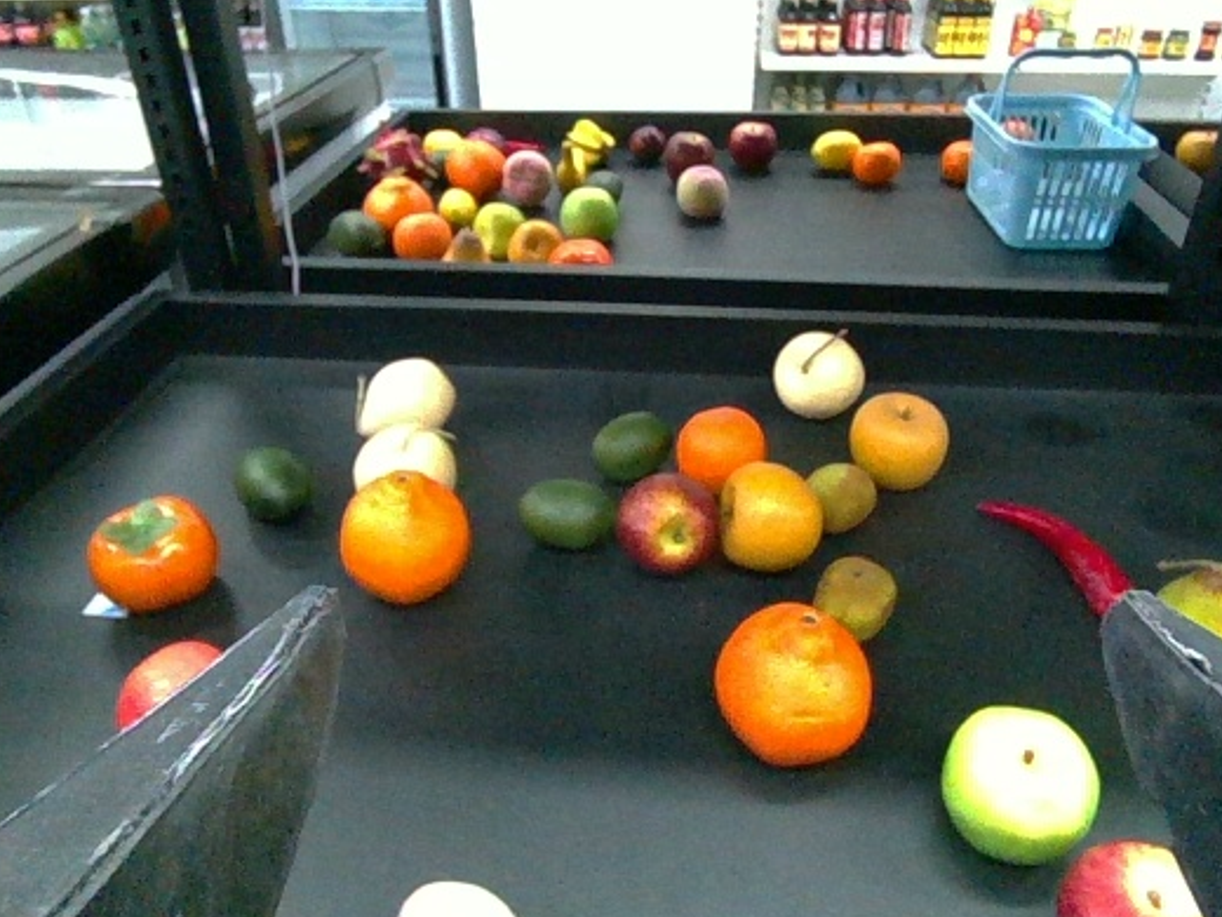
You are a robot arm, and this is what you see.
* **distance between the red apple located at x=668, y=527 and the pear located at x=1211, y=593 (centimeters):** 38.3
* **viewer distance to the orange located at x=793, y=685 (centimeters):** 56.1
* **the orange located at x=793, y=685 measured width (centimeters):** 9.9
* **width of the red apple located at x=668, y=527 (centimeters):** 7.9
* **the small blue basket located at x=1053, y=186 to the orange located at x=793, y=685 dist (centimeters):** 110.5
